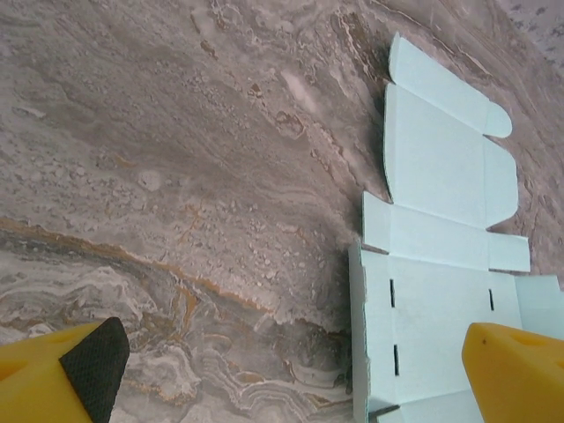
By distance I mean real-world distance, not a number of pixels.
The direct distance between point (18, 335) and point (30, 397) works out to nine centimetres.
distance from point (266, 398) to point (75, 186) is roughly fourteen centimetres
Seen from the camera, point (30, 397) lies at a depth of six centimetres.
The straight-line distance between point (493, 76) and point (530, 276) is twenty-three centimetres.
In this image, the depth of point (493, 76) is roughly forty centimetres.
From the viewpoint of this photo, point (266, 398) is nineteen centimetres away.
